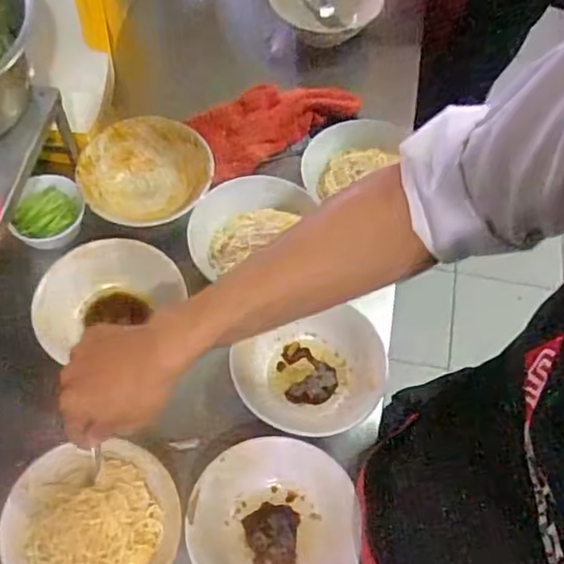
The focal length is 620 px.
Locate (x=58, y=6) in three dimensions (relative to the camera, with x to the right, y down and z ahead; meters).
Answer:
(-0.265, -0.322, 0.755)

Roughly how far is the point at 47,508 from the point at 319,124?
1.868 ft

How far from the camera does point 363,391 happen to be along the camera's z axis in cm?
64.8

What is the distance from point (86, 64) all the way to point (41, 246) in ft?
0.91

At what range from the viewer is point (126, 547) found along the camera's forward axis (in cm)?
52.1

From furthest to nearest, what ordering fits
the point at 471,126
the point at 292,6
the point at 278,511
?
1. the point at 292,6
2. the point at 278,511
3. the point at 471,126

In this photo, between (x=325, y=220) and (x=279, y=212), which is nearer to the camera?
(x=325, y=220)

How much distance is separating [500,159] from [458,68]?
726mm

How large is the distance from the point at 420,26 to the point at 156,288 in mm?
594

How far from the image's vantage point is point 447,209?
43.0 cm

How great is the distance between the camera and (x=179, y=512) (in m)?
0.53

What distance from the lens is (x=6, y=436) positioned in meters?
0.63

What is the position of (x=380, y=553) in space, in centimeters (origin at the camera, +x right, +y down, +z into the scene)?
(8.1, 22.4, 49.4)

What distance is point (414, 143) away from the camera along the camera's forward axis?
454 millimetres

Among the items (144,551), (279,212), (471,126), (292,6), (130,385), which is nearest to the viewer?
(471,126)

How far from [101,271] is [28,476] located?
0.23 m

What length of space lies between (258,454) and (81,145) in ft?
1.42

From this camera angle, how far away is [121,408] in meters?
0.48

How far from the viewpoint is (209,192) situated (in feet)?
2.40

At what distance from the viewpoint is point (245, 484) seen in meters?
0.59

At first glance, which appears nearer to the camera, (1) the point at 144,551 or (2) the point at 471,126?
(2) the point at 471,126

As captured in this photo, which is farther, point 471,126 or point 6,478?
point 6,478

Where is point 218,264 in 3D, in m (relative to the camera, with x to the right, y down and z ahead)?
(-0.070, -0.018, 0.683)
